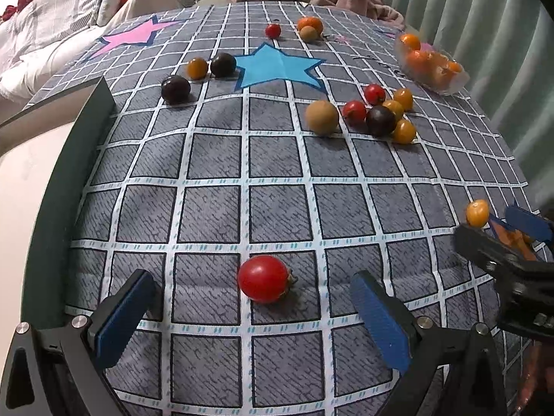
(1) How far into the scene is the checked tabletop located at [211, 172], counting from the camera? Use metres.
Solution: Measured from the camera, the checked tabletop located at [211, 172] is 0.148 metres away.
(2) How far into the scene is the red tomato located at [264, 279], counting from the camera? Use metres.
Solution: Measured from the camera, the red tomato located at [264, 279] is 0.096 metres away.
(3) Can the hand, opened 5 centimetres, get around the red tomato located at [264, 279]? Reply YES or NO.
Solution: YES.
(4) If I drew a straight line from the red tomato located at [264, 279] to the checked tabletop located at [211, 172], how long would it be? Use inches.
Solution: The 3D distance between the red tomato located at [264, 279] and the checked tabletop located at [211, 172] comes to 3.1 inches.
